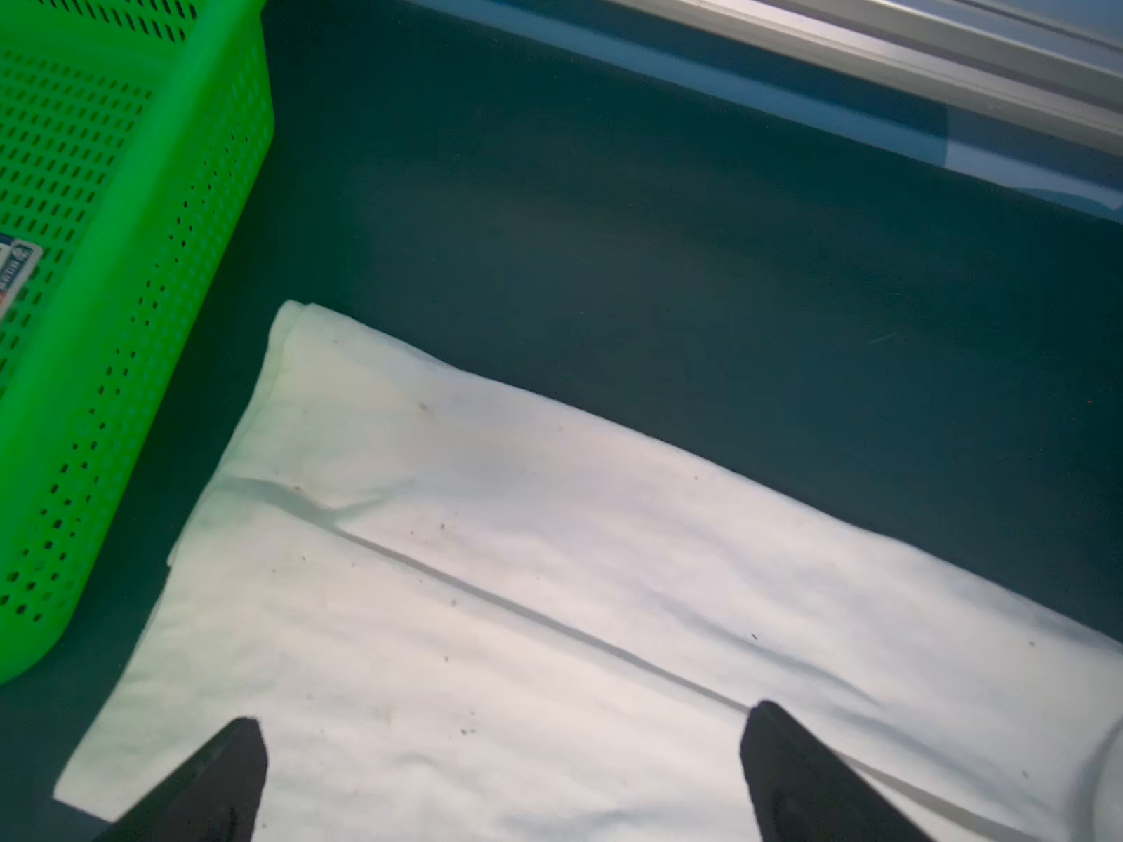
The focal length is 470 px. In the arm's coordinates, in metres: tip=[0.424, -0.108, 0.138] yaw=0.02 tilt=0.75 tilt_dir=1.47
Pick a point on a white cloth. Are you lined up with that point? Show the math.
White cloth: pixel (501, 606)
Where the gripper would land if lowered straight down: (457, 642)
Offset right in the image ≈ 0.020 m
Offset up in the image ≈ 0.015 m
Image right, in the arm's axes = (cos(yaw), sin(yaw)) = (cos(0.02), sin(0.02)) = (1.000, 0.020)
Image up, in the arm's axes = (-sin(yaw), cos(yaw)) = (-0.020, 1.000)
Move = offset right × image right + offset up × image up = 0.020 × (1.000, 0.020) + 0.015 × (-0.020, 1.000) = (0.020, 0.015) m
New position = tip + move = (0.424, -0.108) + (0.020, 0.015) = (0.444, -0.093) m
Distance to move = √(0.020² + 0.015²) = 0.025 m
Lined up (within 0.02 m)? 0.025 ≥ 0.02, so no
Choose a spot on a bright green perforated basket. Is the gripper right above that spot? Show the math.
Bright green perforated basket: pixel (66, 124)
Where the gripper would land if lowered straight down: (457, 642)
Offset right in the image ≈ -0.220 m
Offset up in the image ≈ 0.254 m
Image right, in the arm's axes = (cos(yaw), sin(yaw)) = (cos(0.02), sin(0.02)) = (1.000, 0.020)
Image up, in the arm's axes = (-sin(yaw), cos(yaw)) = (-0.020, 1.000)
Move = offset right × image right + offset up × image up = -0.220 × (1.000, 0.020) + 0.254 × (-0.020, 1.000) = (-0.225, 0.250) m
New position = tip + move = (0.424, -0.108) + (-0.225, 0.250) = (0.199, 0.142) m
Distance to move = √((-0.225)² + 0.250²) = 0.336 m
Lined up (within 0.02 m)? 0.336 ≥ 0.02, so no
